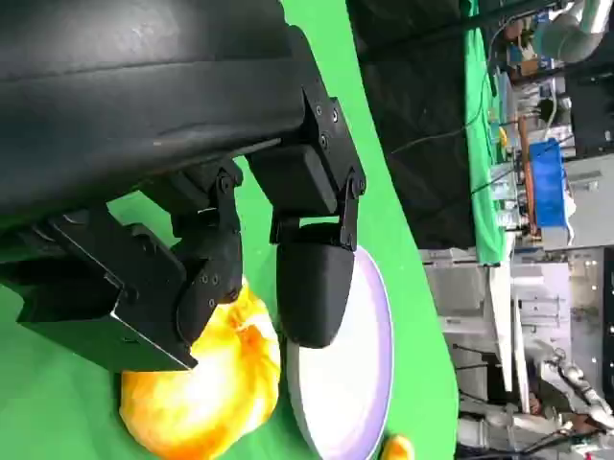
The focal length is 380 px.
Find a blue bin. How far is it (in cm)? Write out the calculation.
Pixel: (547, 162)
Edges: (544, 141), (552, 226)
Apparent span = √((552 − 544)² + (226 − 141)²) = 85 px
True span ≈ 24.0 cm
Distance from the camera = focal length × true span ÷ apparent span = 380 × 24.0 ÷ 85 = 107.3 cm
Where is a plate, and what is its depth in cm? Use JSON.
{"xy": [340, 383], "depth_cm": 35.2}
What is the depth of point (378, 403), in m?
0.385
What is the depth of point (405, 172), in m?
1.016
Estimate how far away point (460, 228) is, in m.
1.068
